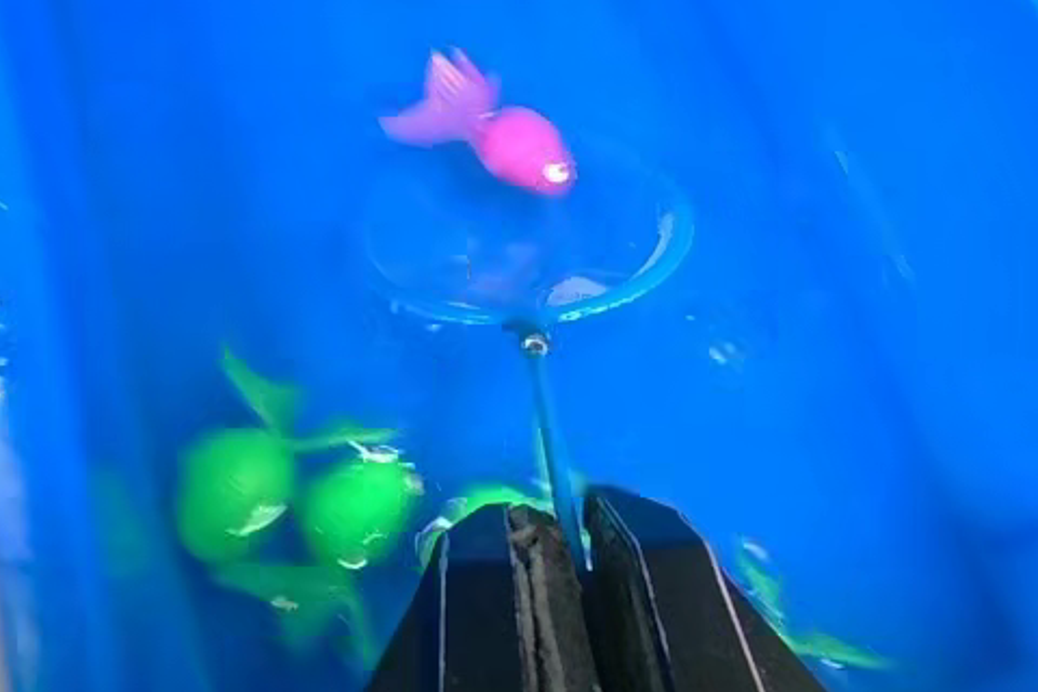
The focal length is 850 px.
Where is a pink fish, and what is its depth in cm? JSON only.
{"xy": [491, 137], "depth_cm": 17.3}
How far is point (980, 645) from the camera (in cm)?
17.6
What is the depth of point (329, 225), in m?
0.170
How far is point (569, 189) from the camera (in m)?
0.183
